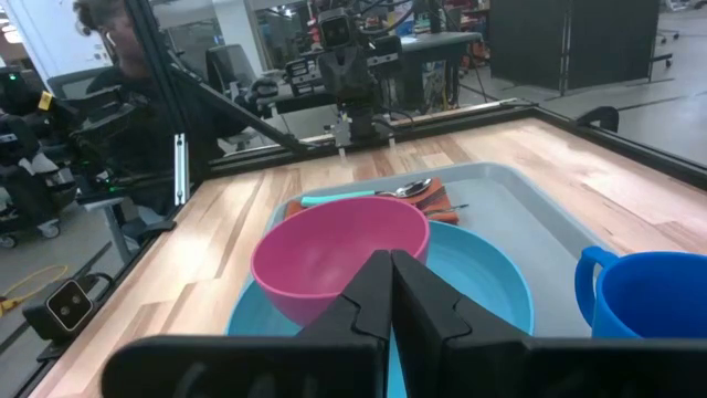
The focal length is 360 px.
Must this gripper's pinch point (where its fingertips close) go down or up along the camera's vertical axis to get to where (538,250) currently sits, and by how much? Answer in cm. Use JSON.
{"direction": "down", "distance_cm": 3.2}

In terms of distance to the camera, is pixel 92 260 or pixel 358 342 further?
pixel 92 260

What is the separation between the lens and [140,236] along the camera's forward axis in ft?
1.849

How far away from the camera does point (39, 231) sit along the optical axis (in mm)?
2907

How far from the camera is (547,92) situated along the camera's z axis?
11.995 ft

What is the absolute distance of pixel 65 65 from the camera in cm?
321.6

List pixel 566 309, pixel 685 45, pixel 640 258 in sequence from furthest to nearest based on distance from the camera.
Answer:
pixel 685 45
pixel 566 309
pixel 640 258

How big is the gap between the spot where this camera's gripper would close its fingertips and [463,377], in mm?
58

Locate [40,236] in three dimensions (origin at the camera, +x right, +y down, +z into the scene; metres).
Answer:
(-2.523, 0.275, 2.856)

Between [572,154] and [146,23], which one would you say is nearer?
[572,154]

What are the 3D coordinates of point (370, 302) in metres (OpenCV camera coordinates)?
(0.003, 0.020, 0.071)

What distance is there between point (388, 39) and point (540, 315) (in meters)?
0.447

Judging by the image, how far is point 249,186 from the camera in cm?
69.0

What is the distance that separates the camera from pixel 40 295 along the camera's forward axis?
36.3cm

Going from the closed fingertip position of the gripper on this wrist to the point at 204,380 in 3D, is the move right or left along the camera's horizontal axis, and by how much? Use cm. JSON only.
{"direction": "left", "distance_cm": 2.6}

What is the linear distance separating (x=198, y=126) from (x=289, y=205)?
1.118ft

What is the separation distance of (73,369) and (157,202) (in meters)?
0.484

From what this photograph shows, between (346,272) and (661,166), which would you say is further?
(661,166)

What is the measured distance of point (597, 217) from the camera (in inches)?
15.74

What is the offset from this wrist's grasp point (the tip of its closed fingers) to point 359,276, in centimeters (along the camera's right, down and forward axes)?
(-0.9, -0.1, -2.5)

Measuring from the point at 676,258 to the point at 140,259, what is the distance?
575 millimetres

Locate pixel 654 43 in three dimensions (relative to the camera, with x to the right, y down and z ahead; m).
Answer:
(2.870, -1.507, 3.383)

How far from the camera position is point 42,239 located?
9.193 ft

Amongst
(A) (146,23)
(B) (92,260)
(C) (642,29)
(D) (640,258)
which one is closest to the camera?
(D) (640,258)

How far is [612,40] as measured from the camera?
337.6 cm

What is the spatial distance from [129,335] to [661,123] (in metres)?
3.536

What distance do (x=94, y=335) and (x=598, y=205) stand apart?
0.584 metres
